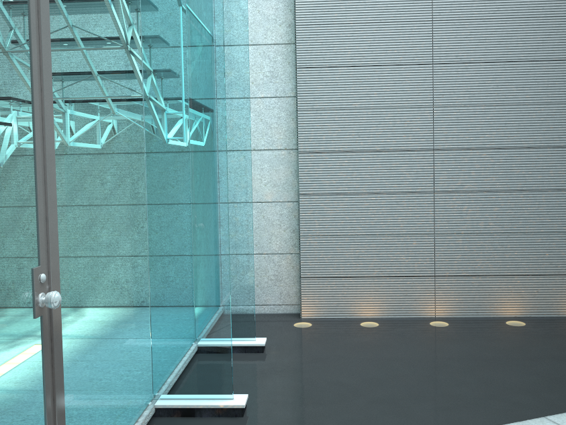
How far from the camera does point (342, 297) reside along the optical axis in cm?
445

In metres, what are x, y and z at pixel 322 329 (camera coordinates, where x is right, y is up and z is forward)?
(0.28, -0.82, 4.17)

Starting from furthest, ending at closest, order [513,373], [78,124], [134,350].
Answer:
[513,373] > [134,350] > [78,124]

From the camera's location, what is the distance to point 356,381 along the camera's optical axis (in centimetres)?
316

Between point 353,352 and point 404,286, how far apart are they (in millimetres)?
959

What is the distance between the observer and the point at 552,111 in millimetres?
4249

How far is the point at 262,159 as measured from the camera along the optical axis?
460 cm

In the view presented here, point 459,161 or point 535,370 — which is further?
point 459,161

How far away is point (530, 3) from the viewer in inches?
165

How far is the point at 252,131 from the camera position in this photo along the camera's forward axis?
15.1 feet

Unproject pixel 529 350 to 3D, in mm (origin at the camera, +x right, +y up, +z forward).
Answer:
(1488, -833, 3601)

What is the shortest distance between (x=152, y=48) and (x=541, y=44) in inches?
115

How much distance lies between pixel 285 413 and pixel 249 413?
0.54 ft

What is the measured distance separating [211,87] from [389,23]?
209 centimetres

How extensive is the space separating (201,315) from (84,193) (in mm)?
963

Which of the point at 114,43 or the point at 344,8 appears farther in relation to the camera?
the point at 344,8

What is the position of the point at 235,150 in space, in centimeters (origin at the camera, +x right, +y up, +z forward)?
(-29, 38, 365)

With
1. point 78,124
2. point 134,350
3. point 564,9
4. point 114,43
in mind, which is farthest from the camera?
point 564,9

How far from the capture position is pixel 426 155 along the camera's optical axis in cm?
433

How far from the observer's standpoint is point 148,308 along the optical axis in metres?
2.76

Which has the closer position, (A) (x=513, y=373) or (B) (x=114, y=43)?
(B) (x=114, y=43)

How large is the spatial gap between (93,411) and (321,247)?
8.40 feet

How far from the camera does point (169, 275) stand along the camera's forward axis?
9.09 ft
